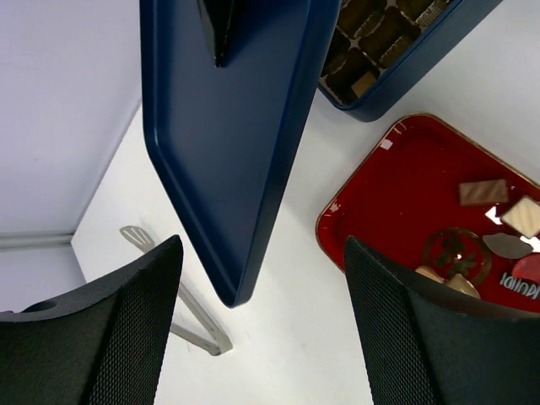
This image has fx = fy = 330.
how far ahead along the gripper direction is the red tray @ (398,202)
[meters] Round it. 0.12 m in the pointing direction.
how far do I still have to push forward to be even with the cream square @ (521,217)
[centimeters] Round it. 7 cm in the pointing direction.
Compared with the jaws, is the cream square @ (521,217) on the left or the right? For the cream square @ (521,217), it's right.
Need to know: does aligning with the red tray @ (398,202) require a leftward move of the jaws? No
